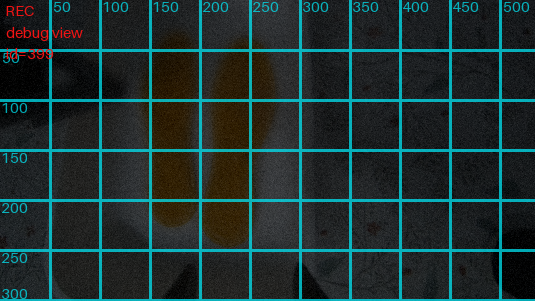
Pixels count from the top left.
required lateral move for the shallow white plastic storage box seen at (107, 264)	Left.
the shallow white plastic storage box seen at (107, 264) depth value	23 centimeters.
